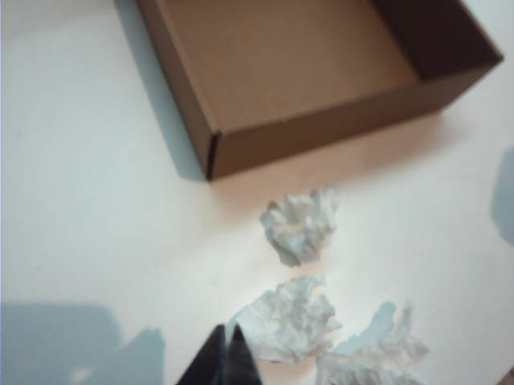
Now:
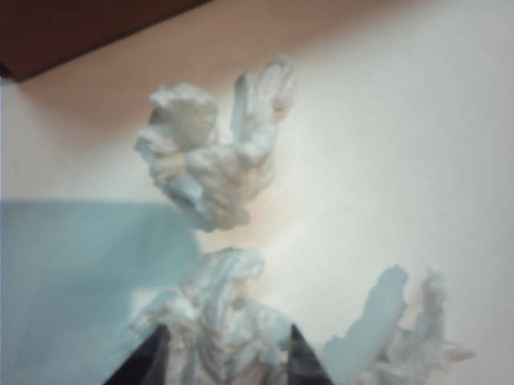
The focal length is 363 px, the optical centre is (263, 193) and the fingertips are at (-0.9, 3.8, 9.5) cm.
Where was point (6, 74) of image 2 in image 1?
[209, 177]
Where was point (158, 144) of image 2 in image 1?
[278, 218]
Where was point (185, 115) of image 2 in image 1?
[300, 208]
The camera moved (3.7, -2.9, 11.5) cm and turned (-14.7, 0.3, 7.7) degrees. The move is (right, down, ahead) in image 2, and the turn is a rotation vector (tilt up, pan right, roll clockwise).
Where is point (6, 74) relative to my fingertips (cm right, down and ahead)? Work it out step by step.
Same point in image 1: (209, 177)
Lens distortion: small
Corrected for the turn = (209, 177) rotated by (14.7, -0.3, -7.7) degrees = (196, 89)
Parallax in x = 196 - 6 = 190 px
Pixels from centre = 196 - 263 = -67 px
Depth = (focal length * move right - pixels from centre * move ahead) / parallax = (363 * 3.7 - (-67) * 11.5) / 190 = (1343.1 - (-770.5)) / 190 = 2113.6 / 190 = 11.1 cm
Right of the camera = (x - centre x) * depth / focal length = (6 - 263) * 11.1 / 363 = -7.9 cm
Down from the camera = (y - centre y) * depth / focal length = (74 - 193) * 11.1 / 363 = -3.6 cm
Offset = (right, down, depth) - fingertips = (-7.9, -3.6, 11.1) - (-0.9, 3.8, 9.5) = (-7.0, -7.4, 1.6) cm
Is that point where the fingertips would close? no
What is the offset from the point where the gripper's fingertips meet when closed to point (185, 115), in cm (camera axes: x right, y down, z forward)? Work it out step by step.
Same point in image 1: (300, 208)
Lens distortion: small
Corrected for the turn = (300, 208) rotated by (14.7, -0.3, -7.7) degrees = (294, 109)
Parallax in x = 294 - 185 = 109 px
Pixels from centre = 294 - 263 = 31 px
Depth = (focal length * move right - pixels from centre * move ahead) / parallax = (363 * 3.7 - 31 * 11.5) / 109 = (1343.1 - 356.5) / 109 = 986.6 / 109 = 9.1 cm
Right of the camera = (x - centre x) * depth / focal length = (185 - 263) * 9.1 / 363 = -2.0 cm
Down from the camera = (y - centre y) * depth / focal length = (115 - 193) * 9.1 / 363 = -2.0 cm
Offset = (right, down, depth) - fingertips = (-2.0, -2.0, 9.1) - (-0.9, 3.8, 9.5) = (-1.1, -5.8, -0.4) cm
Is that point where the fingertips would close? no
